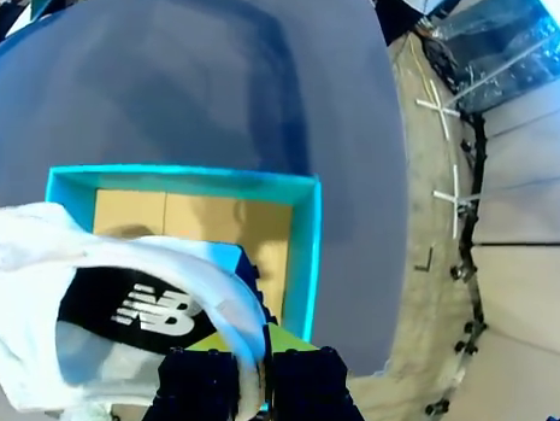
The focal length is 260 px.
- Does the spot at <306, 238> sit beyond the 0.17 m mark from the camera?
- yep
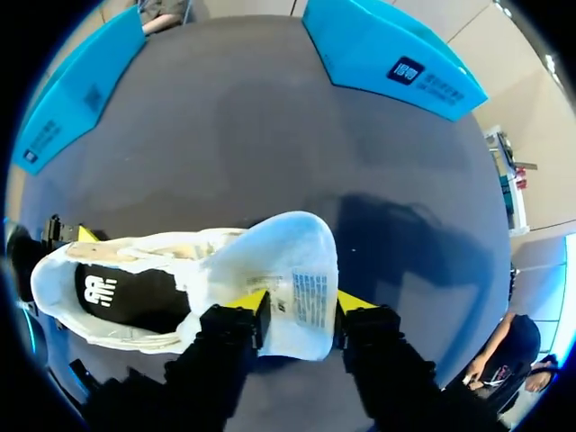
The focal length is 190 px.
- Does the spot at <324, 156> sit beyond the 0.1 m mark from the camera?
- yep
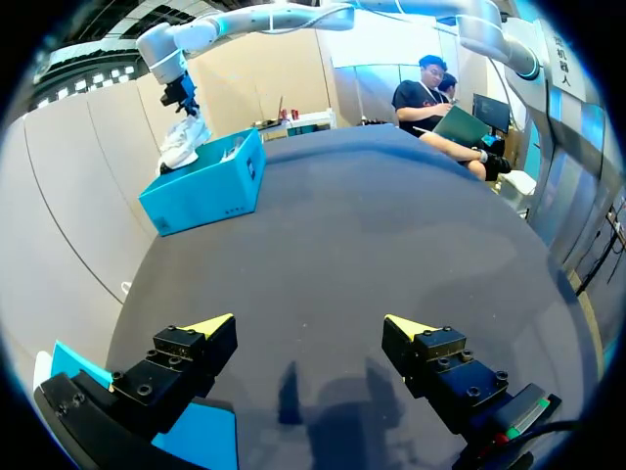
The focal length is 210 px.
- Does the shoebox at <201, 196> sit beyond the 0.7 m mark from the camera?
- nope
